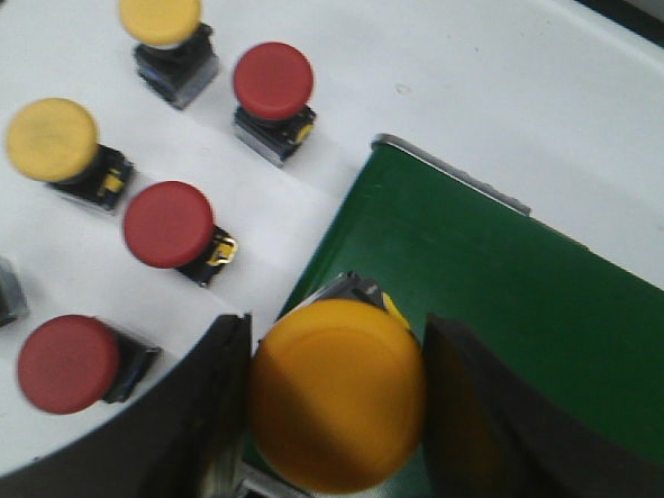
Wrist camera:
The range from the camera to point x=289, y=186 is 318 mm.
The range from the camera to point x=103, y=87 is 318 mm.
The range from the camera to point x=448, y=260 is 247 mm.
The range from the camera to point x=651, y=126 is 345 mm.
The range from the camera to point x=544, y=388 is 241 mm.
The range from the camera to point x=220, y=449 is 92 mm.
